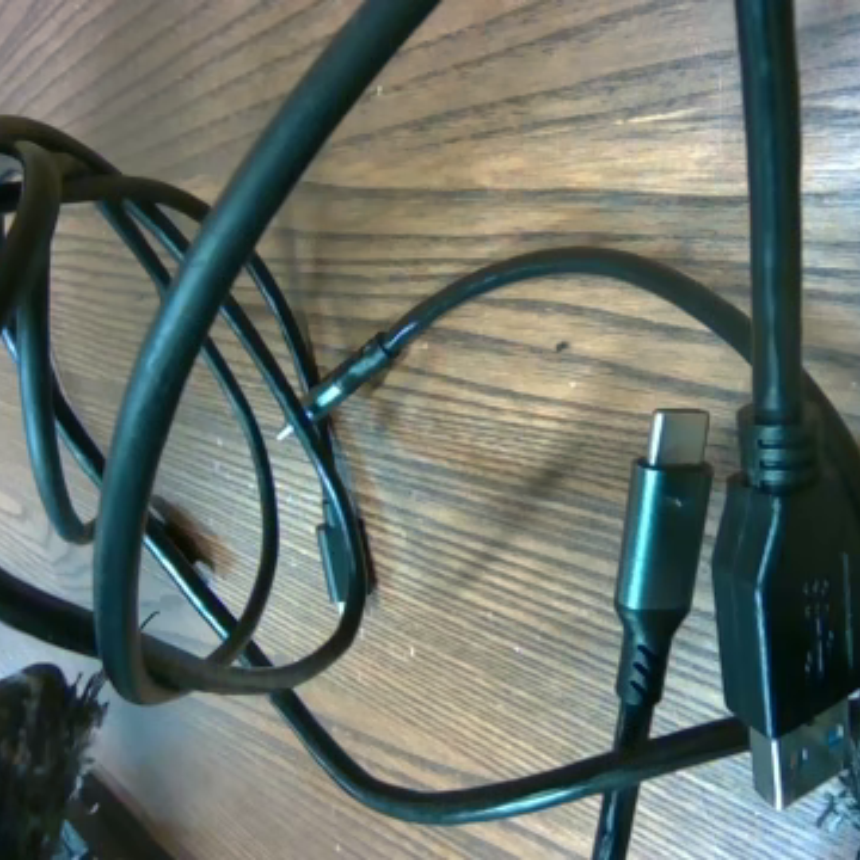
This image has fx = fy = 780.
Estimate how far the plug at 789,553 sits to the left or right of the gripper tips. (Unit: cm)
3.4 centimetres to the right, more or less.
